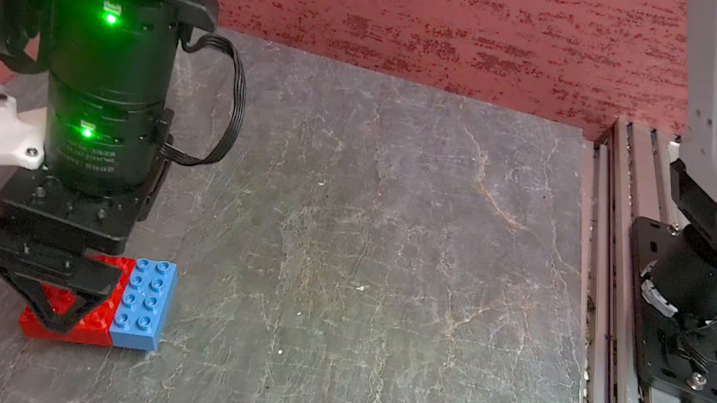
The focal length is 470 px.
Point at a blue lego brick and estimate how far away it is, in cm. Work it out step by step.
Location: (146, 300)
Endpoints: (130, 347), (157, 262)
Span in the image = sqrt((157 - 130)**2 + (347 - 262)**2) = 89 px
Real span ~ 6.5 cm
Distance from the camera = focal length * real span / span in the image = 470 * 6.5 / 89 = 34.3 cm
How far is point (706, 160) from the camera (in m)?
0.299
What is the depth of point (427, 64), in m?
0.725
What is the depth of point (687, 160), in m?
0.319
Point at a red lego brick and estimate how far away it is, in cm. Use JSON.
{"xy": [94, 335], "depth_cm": 34.2}
